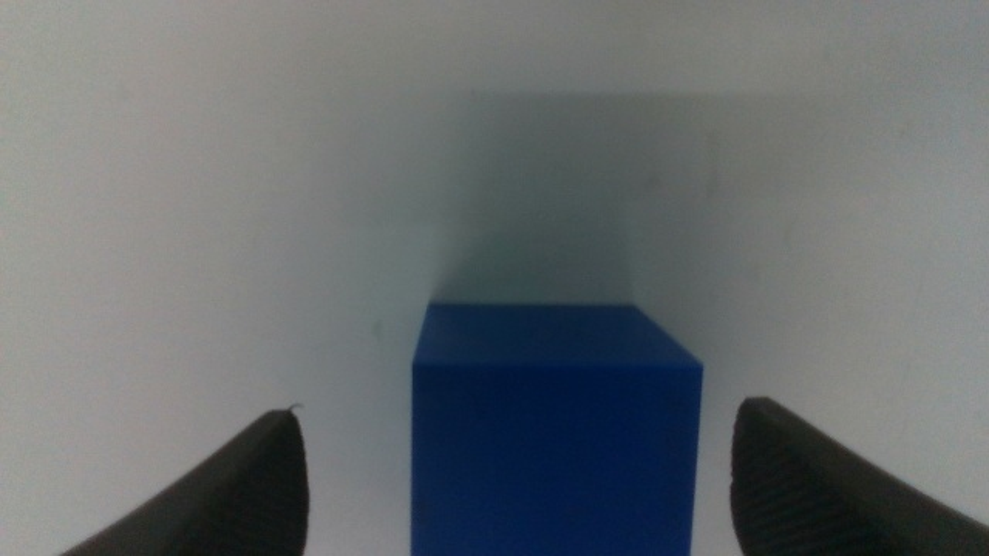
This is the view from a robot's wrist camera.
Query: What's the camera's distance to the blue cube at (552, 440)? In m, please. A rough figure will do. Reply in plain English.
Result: The camera sees the blue cube at (552, 440) at a depth of 0.12 m.
